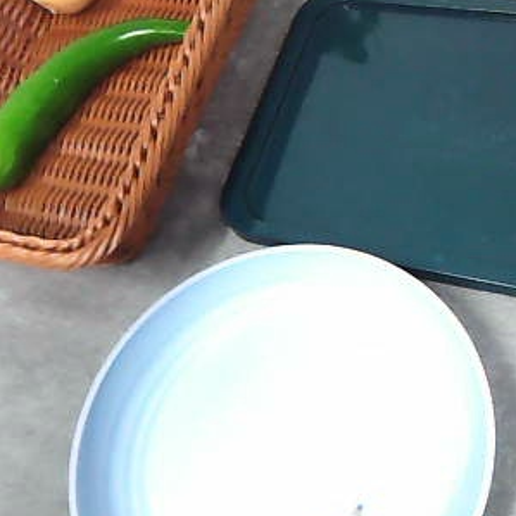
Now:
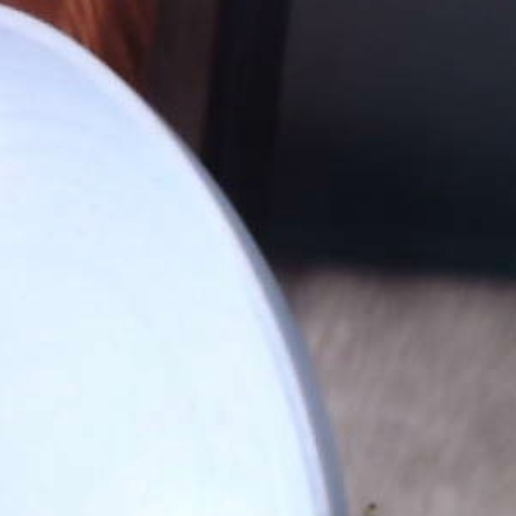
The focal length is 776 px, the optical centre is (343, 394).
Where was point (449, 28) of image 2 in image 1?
[408, 130]
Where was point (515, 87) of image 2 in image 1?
[443, 167]
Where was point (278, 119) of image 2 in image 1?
[285, 160]
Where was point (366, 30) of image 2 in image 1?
[356, 121]
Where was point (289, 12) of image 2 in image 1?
[306, 102]
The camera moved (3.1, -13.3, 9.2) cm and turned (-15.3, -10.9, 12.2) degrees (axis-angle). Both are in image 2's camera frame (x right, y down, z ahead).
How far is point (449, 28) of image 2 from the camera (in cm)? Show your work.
In image 1: (408, 130)
Lens distortion: small
Without the rotation = (408, 130) rotated by (15.3, 10.9, -12.2) degrees = (488, -170)
Disparity in y = -170 - 28 = -198 px
Pixels from centre = -170 - 394 = -564 px
Depth = (focal length * move down - pixels from centre * move ahead) / disparity = (776 * (-13.3) - (-564) * 9.2) / (-198) = (-10320.8 - (-5188.8)) / (-198) = -5132 / (-198) = 25.9 cm
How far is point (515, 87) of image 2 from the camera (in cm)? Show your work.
In image 1: (443, 167)
Lens distortion: small
Without the rotation = (443, 167) rotated by (15.3, 10.9, -12.2) degrees = (538, -136)
Disparity in y = -136 - 87 = -223 px
Pixels from centre = -136 - 394 = -530 px
Depth = (focal length * move down - pixels from centre * move ahead) / disparity = (776 * (-13.3) - (-530) * 9.2) / (-223) = (-10320.8 - (-4876)) / (-223) = -5444.8 / (-223) = 24.4 cm
